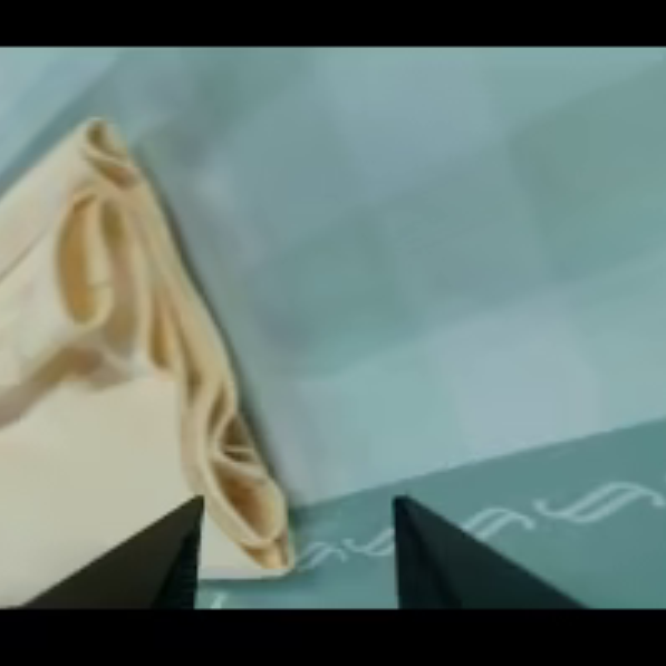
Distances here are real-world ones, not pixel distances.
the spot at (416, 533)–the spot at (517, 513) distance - 75 mm
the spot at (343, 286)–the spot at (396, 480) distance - 68 mm
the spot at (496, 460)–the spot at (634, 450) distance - 40 mm
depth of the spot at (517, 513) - 235 mm
